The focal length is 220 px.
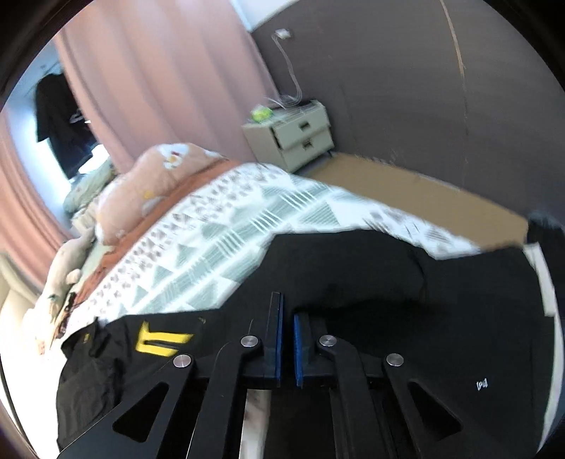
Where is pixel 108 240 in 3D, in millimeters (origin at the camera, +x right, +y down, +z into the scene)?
(-728, -24, 690)

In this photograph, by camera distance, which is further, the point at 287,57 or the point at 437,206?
the point at 287,57

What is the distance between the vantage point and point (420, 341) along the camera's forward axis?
14.2cm

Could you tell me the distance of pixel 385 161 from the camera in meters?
1.117

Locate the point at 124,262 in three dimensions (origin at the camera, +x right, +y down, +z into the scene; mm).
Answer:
(-513, 52, 562)

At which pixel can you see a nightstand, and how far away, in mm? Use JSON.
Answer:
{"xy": [293, 138], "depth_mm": 1158}

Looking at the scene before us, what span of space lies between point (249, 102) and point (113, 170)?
1113 millimetres

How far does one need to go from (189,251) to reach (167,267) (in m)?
0.070

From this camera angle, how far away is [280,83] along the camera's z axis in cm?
126.2

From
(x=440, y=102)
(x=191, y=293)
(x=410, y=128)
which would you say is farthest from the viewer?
(x=410, y=128)

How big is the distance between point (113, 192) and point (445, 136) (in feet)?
4.910

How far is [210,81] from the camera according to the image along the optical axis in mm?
1068

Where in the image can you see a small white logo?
[482, 384]

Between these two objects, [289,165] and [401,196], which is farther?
[289,165]

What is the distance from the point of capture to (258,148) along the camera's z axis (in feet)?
4.362

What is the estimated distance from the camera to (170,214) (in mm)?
617

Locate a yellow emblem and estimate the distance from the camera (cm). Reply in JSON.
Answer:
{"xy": [160, 337], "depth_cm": 31.2}

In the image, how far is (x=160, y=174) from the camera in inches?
29.29

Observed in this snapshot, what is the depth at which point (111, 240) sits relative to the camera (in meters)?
0.695

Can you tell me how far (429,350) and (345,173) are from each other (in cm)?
119.8

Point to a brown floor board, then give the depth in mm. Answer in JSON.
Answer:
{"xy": [424, 198], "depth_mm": 852}
